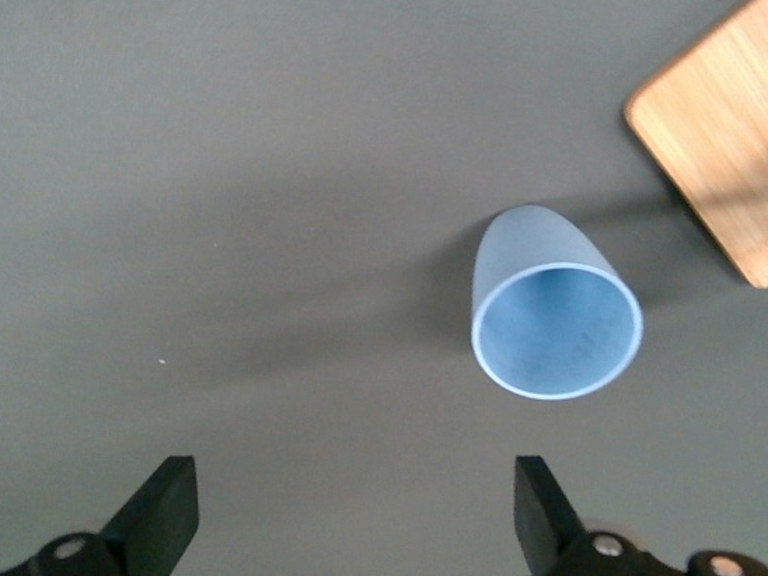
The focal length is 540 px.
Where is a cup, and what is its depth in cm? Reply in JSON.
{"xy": [555, 320], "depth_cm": 32.2}
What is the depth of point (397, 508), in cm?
45.9
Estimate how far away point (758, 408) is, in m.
0.396
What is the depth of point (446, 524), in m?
0.465
